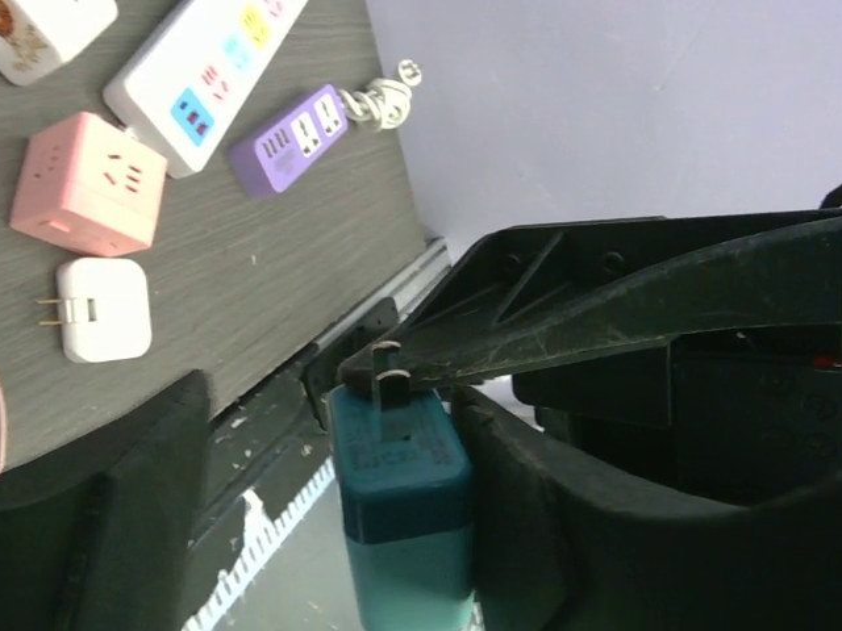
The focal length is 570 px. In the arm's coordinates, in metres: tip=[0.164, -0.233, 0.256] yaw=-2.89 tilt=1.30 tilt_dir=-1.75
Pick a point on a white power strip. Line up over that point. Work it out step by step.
White power strip: pixel (175, 95)
Spot straight below the gripper: (328, 386)
Gap right in the image ≈ 0.114 m, after correcting for the viewing angle (in raw pixels, the point is left of the landing spot)
Gap up in the image ≈ 0.221 m
Image right, in the arm's axes = (cos(yaw), sin(yaw)) = (cos(-2.89), sin(-2.89)) = (-0.969, -0.249)
Image up, in the arm's axes = (-sin(yaw), cos(yaw)) = (0.249, -0.969)
Move = gap right × image right + gap up × image up = 0.114 × (-0.969, -0.249) + 0.221 × (0.249, -0.969) = (-0.055, -0.243) m
Goal = tip + move = (0.164, -0.233) + (-0.055, -0.243) = (0.109, -0.476) m
Distance to move = √((-0.055)² + (-0.243)²) = 0.249 m
Lined up before moving (within 0.02 m)? 0.249 ≥ 0.02, so no
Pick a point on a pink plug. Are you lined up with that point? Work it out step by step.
Pink plug: pixel (95, 174)
Spot straight below the gripper: (328, 386)
Gap right in the image ≈ 0.043 m, after correcting for the viewing angle (in raw pixels, the point is left of the landing spot)
Gap up in the image ≈ 0.125 m
Image right, in the arm's axes = (cos(yaw), sin(yaw)) = (cos(-2.89), sin(-2.89)) = (-0.969, -0.249)
Image up, in the arm's axes = (-sin(yaw), cos(yaw)) = (0.249, -0.969)
Move = gap right × image right + gap up × image up = 0.043 × (-0.969, -0.249) + 0.125 × (0.249, -0.969) = (-0.011, -0.132) m
Goal = tip + move = (0.164, -0.233) + (-0.011, -0.132) = (0.153, -0.365) m
Distance to move = √((-0.011)² + (-0.132)²) = 0.132 m
Lined up (within 0.02 m)? 0.132 ≥ 0.02, so no
